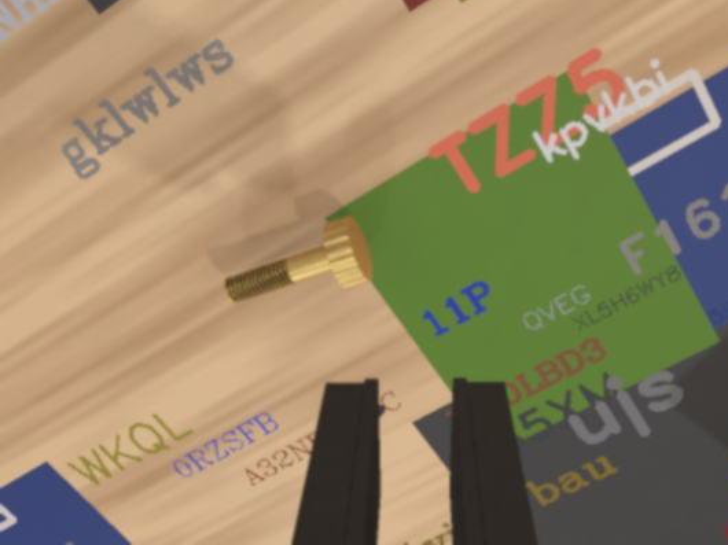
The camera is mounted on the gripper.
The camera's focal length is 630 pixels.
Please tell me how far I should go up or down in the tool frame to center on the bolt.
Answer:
0.005 metres up
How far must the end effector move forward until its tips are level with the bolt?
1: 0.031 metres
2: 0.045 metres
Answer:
2
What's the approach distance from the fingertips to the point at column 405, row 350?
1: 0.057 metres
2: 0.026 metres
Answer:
1
